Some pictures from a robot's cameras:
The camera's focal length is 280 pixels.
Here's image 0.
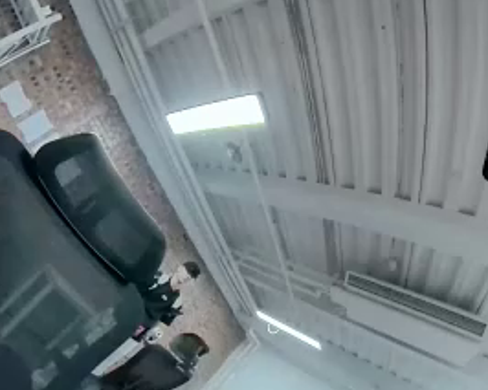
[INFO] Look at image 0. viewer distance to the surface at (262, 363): 12.1ft
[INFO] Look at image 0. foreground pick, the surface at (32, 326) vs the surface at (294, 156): the surface at (32, 326)
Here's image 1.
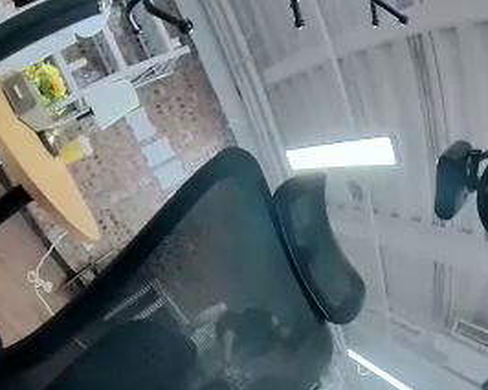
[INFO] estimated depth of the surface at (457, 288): 6.6ft
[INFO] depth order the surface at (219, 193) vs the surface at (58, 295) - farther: the surface at (58, 295)
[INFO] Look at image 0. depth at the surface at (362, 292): 7.8ft
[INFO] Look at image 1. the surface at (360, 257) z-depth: 9.0ft
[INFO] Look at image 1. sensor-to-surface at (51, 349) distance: 0.8ft
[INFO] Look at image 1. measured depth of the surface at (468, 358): 5.7ft
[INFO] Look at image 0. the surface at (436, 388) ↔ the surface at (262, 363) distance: 8.2ft
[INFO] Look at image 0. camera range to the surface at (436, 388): 7.5ft
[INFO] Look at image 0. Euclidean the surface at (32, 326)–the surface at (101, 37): 9.5ft
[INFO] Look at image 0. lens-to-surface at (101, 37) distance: 8.2ft
